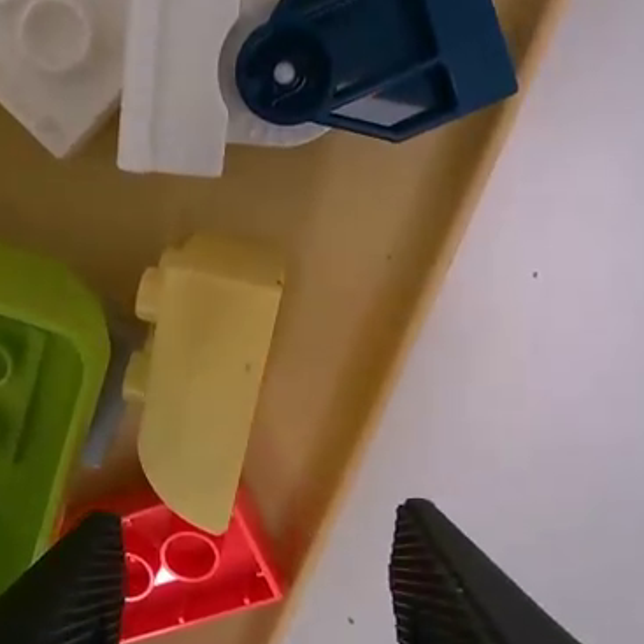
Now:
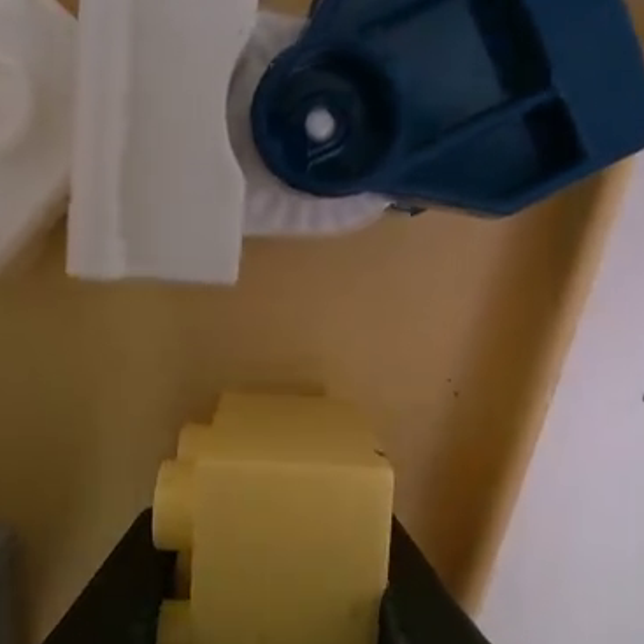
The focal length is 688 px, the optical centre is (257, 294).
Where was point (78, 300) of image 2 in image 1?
[120, 178]
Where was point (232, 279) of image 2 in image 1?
[218, 174]
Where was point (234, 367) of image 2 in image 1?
[231, 233]
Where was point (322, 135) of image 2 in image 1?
[285, 80]
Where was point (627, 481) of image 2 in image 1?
[513, 334]
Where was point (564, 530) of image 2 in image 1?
[464, 366]
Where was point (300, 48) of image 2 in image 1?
[271, 23]
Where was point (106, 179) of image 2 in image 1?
[142, 108]
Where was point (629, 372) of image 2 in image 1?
[522, 255]
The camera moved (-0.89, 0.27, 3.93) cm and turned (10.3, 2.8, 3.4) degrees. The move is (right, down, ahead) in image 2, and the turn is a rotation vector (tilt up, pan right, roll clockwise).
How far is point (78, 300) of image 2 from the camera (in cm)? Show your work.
In image 1: (120, 178)
Lens distortion: small
With the camera's turn undone = (120, 178) rotated by (-10.3, -2.8, -3.4) degrees = (84, 311)
Parallax in y = 311 - 300 = 11 px
Pixels from centre = 311 - 294 = 17 px
Depth = (focal length · move down - pixels from centre · move ahead) / parallax = (688 · 0.27 - 17 · 3.93) / 11 = (185.76 - 66.81) / 11 = 118.95 / 11 = 10.8 cm
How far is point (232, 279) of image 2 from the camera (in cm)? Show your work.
In image 1: (218, 174)
Lens distortion: small
With the camera's turn undone = (218, 174) rotated by (-10.3, -2.8, -3.4) degrees = (182, 302)
Parallax in x = 182 - 232 = -50 px
Pixels from centre = 182 - 257 = -75 px
Depth = (focal length · move right - pixels from centre · move ahead) / parallax = (688 · (-0.89) - (-75) · 3.93) / (-50) = (-612.32 - (-294.75)) / (-50) = -317.57 / (-50) = 6.4 cm
